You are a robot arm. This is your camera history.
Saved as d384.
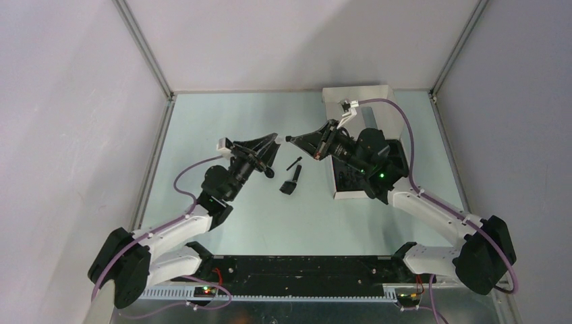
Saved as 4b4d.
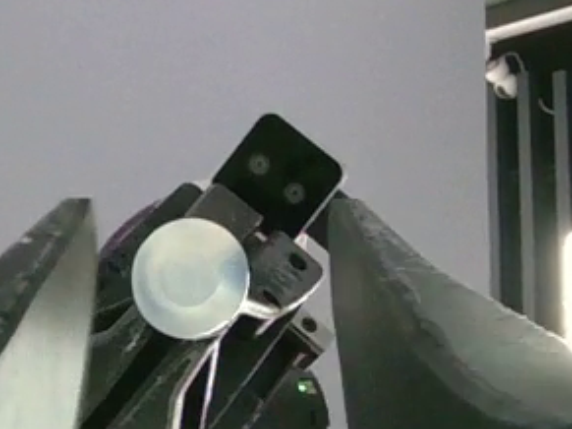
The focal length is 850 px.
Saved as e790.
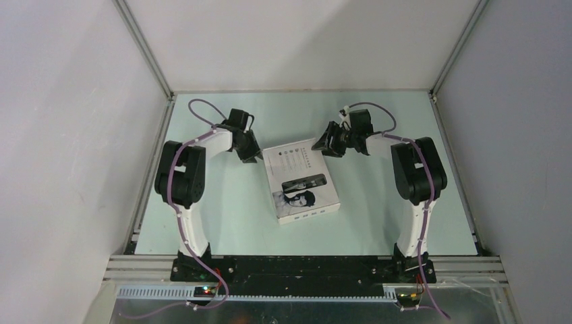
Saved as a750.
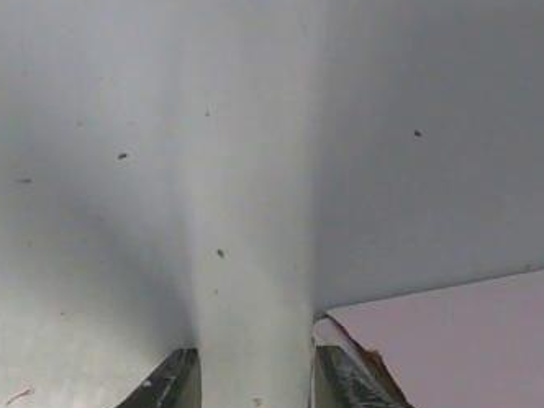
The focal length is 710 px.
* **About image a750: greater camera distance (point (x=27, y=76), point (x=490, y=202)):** Point (x=490, y=202)
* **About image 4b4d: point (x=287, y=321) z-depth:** 29 cm
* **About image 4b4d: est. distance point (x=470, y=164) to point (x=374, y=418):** 92 cm
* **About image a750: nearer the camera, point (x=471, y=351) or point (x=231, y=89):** Point (x=231, y=89)
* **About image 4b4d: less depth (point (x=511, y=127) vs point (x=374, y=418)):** Point (x=374, y=418)
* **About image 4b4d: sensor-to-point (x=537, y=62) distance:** 238 cm
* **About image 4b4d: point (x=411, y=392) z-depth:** 9 cm
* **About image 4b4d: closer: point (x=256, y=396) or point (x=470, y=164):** Point (x=256, y=396)
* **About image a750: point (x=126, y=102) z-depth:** 12 cm
